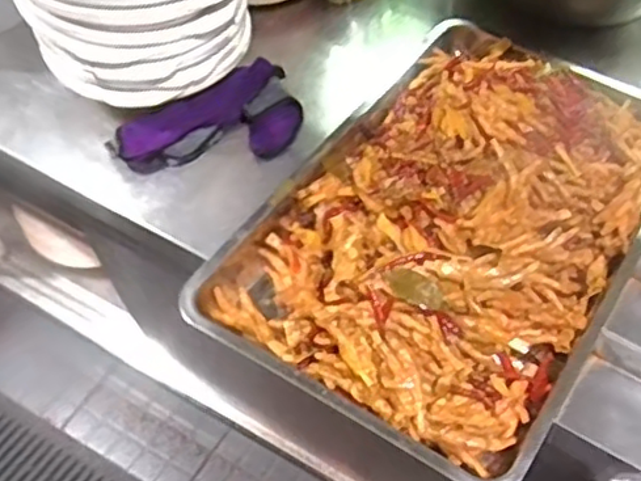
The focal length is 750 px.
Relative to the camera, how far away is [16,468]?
1.66 meters

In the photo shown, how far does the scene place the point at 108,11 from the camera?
93.2 cm

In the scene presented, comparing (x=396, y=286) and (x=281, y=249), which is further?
(x=281, y=249)

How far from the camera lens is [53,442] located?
1.69m

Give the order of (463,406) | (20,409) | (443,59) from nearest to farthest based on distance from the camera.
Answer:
(463,406)
(443,59)
(20,409)

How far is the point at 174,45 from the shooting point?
37.51 inches

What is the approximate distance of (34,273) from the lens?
5.525ft

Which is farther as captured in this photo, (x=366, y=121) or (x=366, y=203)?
(x=366, y=121)

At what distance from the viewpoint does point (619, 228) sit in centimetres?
84.8

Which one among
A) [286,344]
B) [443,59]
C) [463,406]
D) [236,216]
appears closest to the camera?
[463,406]

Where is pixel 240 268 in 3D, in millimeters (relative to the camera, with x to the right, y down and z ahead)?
(-88, 32, 906)

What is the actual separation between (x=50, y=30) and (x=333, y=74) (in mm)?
632

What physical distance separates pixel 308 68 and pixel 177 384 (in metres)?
0.75

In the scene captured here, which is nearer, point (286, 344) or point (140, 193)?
point (286, 344)

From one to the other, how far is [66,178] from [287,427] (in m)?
0.62

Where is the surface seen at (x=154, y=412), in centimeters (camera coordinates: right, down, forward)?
(-34.8, 37.1, 170.5)

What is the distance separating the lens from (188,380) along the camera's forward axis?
5.073ft

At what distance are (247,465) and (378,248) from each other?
3.016 ft

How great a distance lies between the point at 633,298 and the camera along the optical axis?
2.808 ft

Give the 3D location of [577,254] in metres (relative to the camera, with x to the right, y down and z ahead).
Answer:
(0.301, 0.017, 0.847)

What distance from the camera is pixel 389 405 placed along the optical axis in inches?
29.27

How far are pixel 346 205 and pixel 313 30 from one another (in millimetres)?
483

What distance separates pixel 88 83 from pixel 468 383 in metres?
0.61
